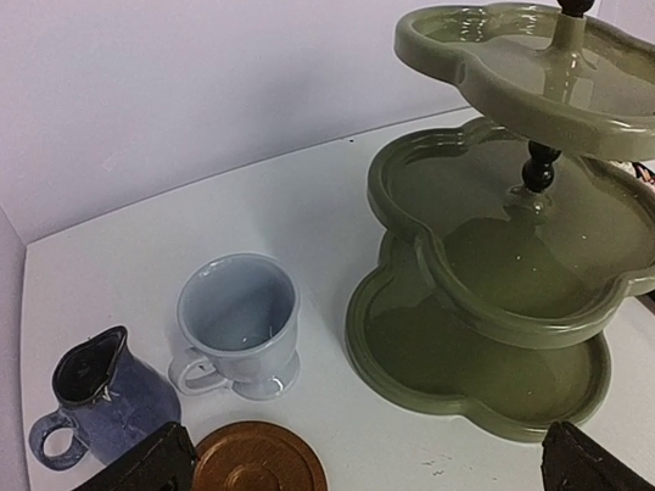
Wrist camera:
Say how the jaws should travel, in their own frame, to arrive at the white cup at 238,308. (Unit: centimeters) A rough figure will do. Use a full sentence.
The gripper should go 11 centimeters left, 10 centimeters down and 20 centimeters forward.

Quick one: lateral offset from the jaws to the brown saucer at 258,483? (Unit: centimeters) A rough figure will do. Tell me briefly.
Estimate: 8 centimeters left.

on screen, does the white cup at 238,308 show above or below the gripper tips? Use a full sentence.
In the 2D image, the white cup at 238,308 is above the gripper tips.

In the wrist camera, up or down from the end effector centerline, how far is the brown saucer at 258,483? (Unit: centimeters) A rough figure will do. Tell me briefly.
Move 18 centimeters down.

